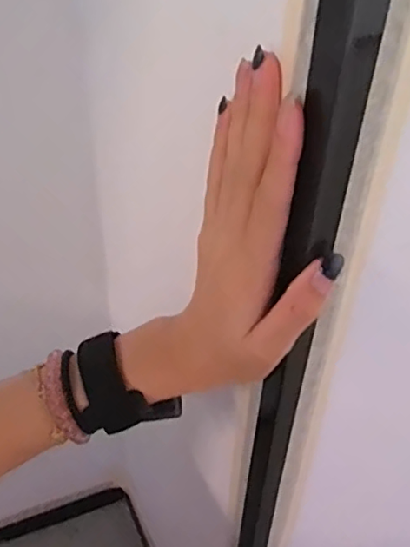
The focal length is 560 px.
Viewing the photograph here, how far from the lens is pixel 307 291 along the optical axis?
254 millimetres

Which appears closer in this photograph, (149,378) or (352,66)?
(352,66)

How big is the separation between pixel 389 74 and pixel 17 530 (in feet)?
2.710

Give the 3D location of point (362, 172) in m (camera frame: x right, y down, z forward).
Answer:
(0.065, -0.042, 0.238)

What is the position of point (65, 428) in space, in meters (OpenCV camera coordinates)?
(-0.078, 0.087, 0.306)

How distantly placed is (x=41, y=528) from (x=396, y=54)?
84.1 cm

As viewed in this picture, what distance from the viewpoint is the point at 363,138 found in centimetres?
22.7

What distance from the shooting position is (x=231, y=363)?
293 millimetres

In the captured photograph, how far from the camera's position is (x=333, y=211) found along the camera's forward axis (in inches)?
9.68

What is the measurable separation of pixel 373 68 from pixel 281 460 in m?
0.243

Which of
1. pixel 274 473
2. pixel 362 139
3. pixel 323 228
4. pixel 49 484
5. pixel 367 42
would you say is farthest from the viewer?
pixel 49 484

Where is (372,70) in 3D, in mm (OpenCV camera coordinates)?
(61, -73, 212)

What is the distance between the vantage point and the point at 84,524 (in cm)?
85.2

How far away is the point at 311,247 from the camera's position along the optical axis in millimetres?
253

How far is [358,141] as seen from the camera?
0.228 meters

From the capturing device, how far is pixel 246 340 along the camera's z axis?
0.277 meters

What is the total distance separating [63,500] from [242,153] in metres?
0.723

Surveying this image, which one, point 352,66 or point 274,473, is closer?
point 352,66

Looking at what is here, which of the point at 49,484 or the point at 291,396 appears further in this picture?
the point at 49,484

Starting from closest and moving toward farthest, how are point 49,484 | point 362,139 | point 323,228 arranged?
point 362,139 < point 323,228 < point 49,484

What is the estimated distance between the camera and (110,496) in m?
0.870

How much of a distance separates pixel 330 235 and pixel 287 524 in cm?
26.7

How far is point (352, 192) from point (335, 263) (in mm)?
32
